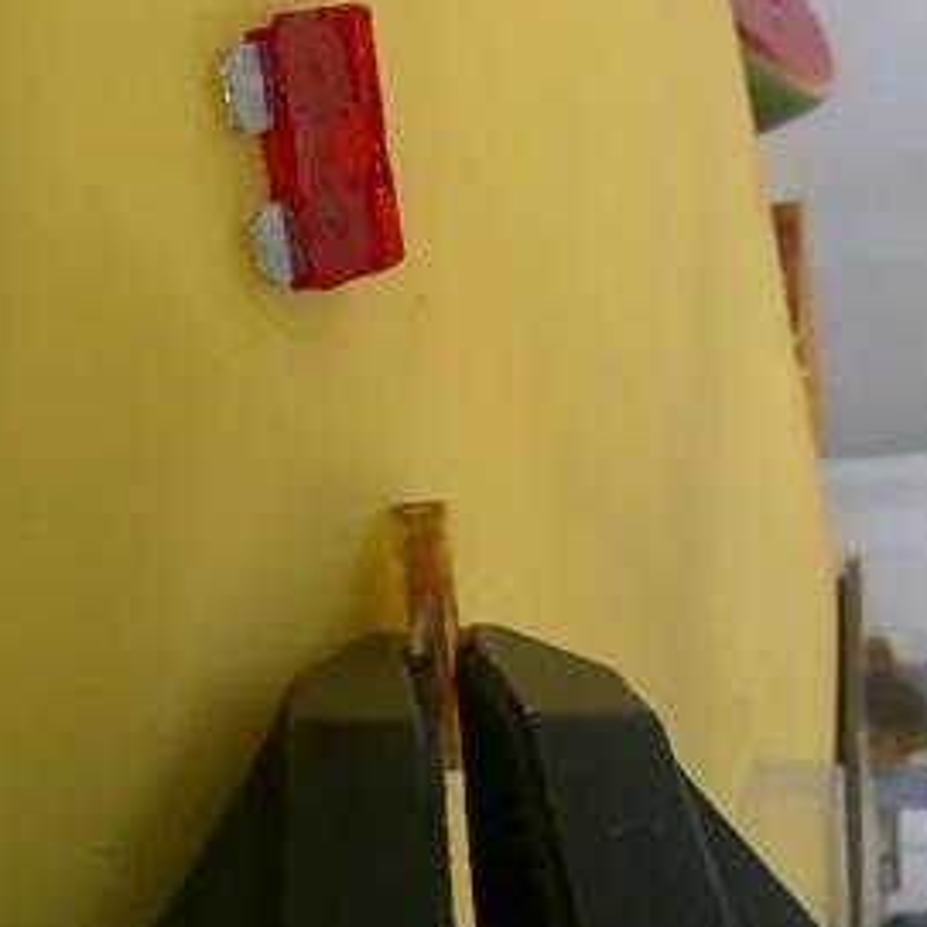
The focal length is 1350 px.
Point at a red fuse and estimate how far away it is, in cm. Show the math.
Position in the image: (299, 80)
Endpoints: (292, 15), (330, 286)
Size in pixels = √((330 − 292)² + (286 − 15)²) = 274 px
True size ≈ 1.8 cm
Distance = focal length × true size / size in pixels = 1350 × 1.8 / 274 = 8.9 cm
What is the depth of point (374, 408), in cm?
11.1
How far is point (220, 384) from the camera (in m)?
0.091
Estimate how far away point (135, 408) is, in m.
0.081
